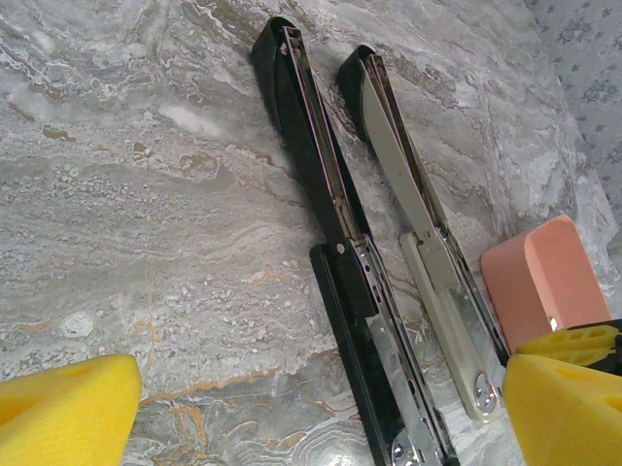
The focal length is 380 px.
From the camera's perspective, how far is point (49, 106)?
0.17 metres

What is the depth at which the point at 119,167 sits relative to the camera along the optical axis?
0.578 feet

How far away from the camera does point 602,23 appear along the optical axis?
63.5 centimetres

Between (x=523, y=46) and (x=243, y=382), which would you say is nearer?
(x=243, y=382)

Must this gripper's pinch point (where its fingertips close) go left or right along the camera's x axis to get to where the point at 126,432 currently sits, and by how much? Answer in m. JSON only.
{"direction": "left", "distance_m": 0.046}

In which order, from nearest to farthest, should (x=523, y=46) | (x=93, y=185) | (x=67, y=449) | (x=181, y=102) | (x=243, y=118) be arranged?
1. (x=67, y=449)
2. (x=93, y=185)
3. (x=181, y=102)
4. (x=243, y=118)
5. (x=523, y=46)

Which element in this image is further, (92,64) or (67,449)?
(92,64)

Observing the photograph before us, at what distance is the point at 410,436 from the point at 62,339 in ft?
0.59

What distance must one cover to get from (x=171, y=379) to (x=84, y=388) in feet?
0.33

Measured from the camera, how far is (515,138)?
46.0 centimetres

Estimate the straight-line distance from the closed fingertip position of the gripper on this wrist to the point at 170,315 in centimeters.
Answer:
10.5

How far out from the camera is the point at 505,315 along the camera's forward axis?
1.070 feet

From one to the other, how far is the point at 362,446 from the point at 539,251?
0.30m

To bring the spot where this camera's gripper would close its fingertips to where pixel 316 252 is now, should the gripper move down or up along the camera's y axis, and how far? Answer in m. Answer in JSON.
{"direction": "up", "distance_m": 0.024}

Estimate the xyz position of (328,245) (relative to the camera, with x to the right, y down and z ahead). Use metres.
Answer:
(0.007, 0.007, 0.226)

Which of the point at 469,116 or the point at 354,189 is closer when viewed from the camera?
the point at 354,189

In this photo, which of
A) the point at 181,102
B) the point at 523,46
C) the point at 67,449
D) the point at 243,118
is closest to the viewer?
the point at 67,449

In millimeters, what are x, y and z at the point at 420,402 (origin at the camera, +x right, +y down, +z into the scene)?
(57, 92, 207)

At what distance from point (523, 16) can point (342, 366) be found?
66.0cm

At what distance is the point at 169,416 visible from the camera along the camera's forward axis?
16.2 cm

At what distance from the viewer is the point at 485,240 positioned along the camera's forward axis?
1.171ft

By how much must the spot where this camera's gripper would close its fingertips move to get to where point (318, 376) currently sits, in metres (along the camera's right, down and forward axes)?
(0.000, 0.044, 0.119)

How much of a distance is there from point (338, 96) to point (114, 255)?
0.634ft

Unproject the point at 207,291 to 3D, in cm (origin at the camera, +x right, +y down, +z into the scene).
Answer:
(-5.3, 2.8, 18.6)

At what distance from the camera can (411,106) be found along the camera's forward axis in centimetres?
34.0

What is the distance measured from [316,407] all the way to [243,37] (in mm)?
227

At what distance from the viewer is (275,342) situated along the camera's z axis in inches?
7.92
